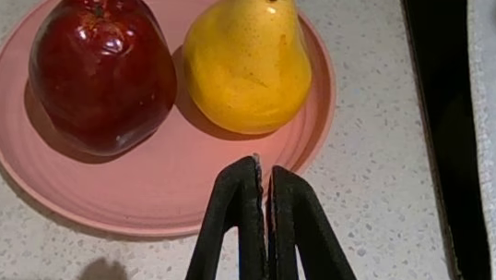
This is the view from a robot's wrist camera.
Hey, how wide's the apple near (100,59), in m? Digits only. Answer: 0.065
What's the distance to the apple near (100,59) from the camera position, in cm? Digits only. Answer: 26.8
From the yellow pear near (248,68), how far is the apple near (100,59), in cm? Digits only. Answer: 7.1
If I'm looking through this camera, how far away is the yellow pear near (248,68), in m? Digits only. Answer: 0.290
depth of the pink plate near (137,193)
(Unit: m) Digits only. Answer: 0.316
